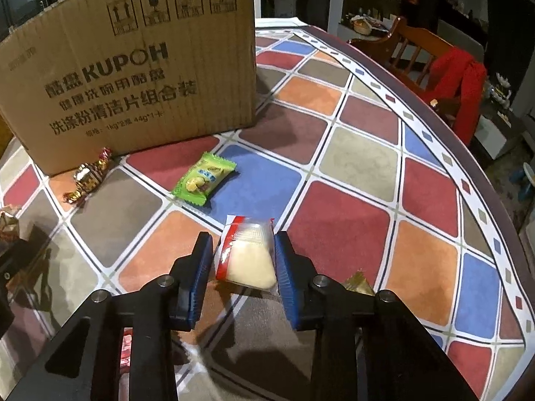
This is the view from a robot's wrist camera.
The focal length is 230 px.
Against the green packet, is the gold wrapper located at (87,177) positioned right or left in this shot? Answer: left
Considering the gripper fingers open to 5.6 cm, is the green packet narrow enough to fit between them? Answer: yes
